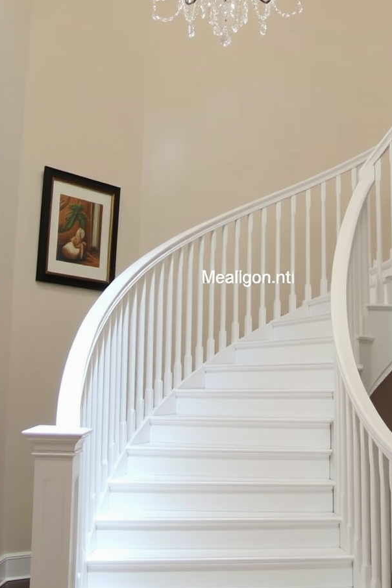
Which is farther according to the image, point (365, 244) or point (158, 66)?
point (158, 66)

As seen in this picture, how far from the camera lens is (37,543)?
259 centimetres

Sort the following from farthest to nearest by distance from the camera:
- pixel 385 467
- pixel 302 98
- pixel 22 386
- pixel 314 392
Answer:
pixel 302 98, pixel 22 386, pixel 314 392, pixel 385 467

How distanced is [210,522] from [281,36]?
4016mm

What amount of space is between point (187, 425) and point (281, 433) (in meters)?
0.53

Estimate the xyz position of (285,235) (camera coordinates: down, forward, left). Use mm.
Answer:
(-455, 5621, -691)

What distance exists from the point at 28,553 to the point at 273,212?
9.55ft

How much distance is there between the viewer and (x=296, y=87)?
19.0 ft

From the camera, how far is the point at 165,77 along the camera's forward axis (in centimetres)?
572

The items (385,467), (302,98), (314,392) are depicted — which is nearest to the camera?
(385,467)

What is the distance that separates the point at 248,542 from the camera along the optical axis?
3405 millimetres

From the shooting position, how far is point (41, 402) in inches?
194

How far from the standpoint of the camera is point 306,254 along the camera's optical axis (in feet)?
16.8

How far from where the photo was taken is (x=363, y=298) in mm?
4077

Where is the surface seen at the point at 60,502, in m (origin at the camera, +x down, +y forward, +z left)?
(0.71, 2.60, 0.46)

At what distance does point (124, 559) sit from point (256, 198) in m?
3.21

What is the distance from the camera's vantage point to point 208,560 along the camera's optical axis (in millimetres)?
3188

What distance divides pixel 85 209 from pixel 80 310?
0.72 m

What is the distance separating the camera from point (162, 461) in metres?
3.87

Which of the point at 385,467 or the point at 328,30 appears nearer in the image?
the point at 385,467

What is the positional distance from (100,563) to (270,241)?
3.07 m

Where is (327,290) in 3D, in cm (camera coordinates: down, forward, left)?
(-3, 505, -91)

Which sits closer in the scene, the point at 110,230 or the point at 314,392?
the point at 314,392
